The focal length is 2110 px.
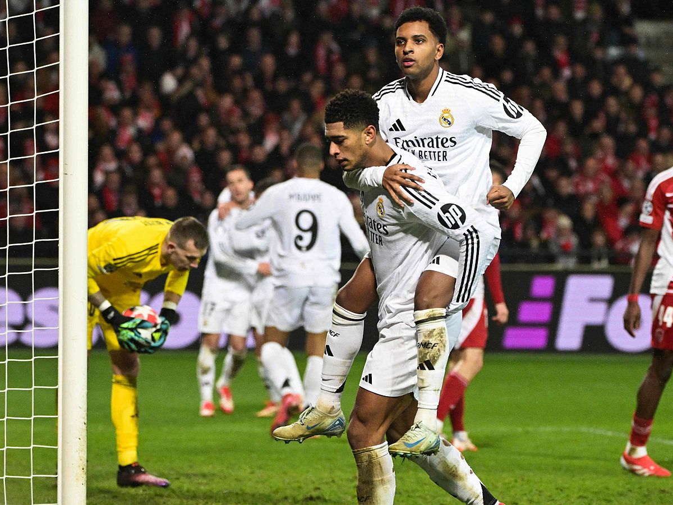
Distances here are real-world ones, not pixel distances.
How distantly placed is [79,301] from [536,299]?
19.4 m

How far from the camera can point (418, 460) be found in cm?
935

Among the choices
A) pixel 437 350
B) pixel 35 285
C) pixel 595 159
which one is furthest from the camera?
pixel 595 159

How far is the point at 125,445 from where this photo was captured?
12865mm

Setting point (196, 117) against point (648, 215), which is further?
point (196, 117)

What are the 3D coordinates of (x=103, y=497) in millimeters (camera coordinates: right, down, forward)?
(-1349, 1418, 12225)

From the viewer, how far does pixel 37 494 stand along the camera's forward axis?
40.9 feet

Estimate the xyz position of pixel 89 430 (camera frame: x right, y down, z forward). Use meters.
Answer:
(-2.03, 1.46, 17.38)

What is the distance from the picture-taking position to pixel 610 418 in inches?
768

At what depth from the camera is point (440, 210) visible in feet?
28.4

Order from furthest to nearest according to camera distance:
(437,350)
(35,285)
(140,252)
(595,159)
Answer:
(595,159) > (35,285) > (140,252) > (437,350)

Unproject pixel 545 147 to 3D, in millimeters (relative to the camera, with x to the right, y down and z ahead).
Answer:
(3482, -1744, 35076)

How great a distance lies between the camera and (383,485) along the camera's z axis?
30.1ft

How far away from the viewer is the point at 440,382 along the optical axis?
880 cm

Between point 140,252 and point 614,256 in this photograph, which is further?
point 614,256

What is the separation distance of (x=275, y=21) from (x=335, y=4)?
190 cm

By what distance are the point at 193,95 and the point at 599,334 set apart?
10.0 meters

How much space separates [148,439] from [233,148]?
17709 mm

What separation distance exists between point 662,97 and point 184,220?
87.0 feet

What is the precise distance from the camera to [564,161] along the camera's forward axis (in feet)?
112

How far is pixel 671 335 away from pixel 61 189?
5887mm

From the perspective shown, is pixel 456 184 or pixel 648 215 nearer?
pixel 456 184

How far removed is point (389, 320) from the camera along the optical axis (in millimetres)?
9232
